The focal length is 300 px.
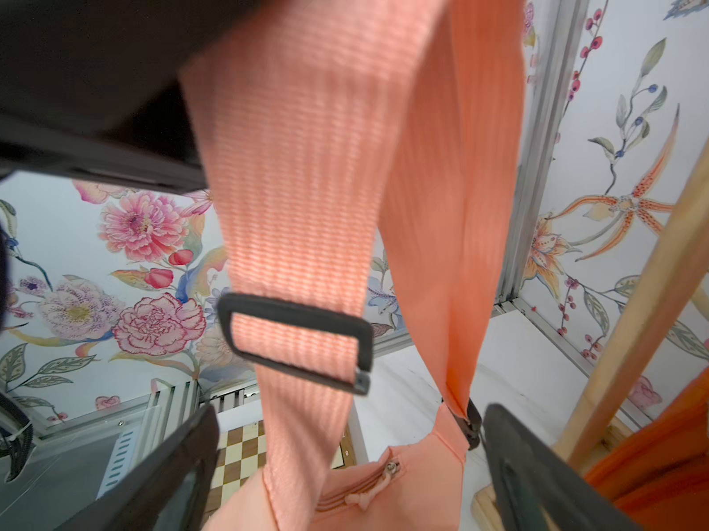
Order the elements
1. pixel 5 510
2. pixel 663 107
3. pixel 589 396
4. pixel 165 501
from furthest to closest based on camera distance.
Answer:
pixel 5 510 > pixel 663 107 > pixel 589 396 > pixel 165 501

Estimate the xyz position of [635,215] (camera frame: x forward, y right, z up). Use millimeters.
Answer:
(442, 413, 70)

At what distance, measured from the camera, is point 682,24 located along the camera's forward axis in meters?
0.340

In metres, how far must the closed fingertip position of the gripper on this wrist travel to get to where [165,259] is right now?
0.493

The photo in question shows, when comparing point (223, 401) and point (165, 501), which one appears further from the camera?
point (223, 401)

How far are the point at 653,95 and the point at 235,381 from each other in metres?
0.820

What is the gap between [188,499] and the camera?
83mm

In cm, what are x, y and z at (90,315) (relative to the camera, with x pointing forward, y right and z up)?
(49.1, -44.2, -7.7)

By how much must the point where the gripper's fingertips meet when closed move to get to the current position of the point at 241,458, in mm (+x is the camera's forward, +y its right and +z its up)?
(372, -175, -232)

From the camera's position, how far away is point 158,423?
1.844 feet

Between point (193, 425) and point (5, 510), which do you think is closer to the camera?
point (193, 425)

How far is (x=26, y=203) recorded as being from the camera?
0.386 m

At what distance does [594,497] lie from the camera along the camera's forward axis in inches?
2.48

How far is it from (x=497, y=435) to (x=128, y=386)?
2.358 ft

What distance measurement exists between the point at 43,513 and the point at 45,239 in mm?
404

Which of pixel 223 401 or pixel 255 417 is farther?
pixel 223 401

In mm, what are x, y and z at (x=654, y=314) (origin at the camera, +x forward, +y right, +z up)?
(217, 214, -32)

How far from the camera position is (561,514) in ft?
0.215

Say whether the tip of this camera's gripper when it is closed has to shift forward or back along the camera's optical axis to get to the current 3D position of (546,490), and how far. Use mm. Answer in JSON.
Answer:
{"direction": "back", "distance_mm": 27}

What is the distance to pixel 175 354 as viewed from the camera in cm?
58.1

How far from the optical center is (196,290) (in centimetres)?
52.2

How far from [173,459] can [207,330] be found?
0.557m

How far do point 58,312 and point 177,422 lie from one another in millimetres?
265

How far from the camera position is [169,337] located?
1.830 feet

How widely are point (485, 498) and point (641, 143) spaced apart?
489mm

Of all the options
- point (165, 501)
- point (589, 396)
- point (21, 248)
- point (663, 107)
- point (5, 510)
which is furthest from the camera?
point (5, 510)

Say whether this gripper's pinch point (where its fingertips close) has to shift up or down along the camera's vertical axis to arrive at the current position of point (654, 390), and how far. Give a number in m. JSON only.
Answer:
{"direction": "down", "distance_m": 0.136}
